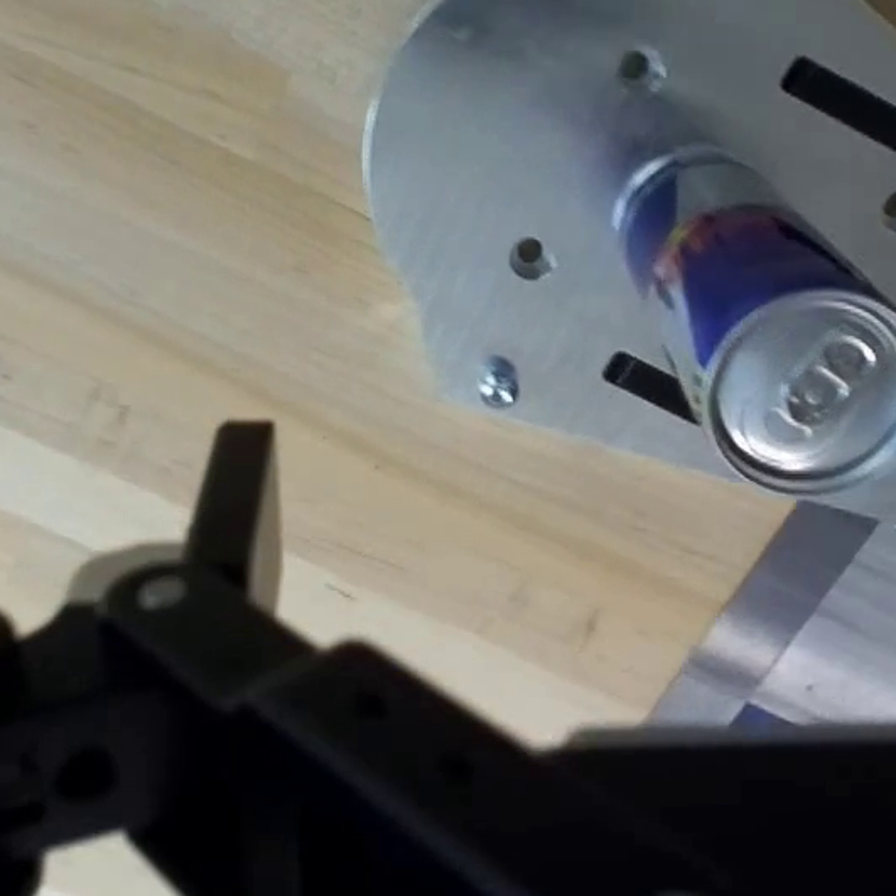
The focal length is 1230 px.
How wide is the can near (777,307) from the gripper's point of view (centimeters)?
Approximately 4.8 cm.
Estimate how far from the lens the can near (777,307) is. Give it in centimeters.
Roughly 28.2 cm.
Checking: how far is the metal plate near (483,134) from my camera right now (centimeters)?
Close to 39.9 cm.
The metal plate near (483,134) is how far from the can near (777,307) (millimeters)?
It comes to 142 mm.
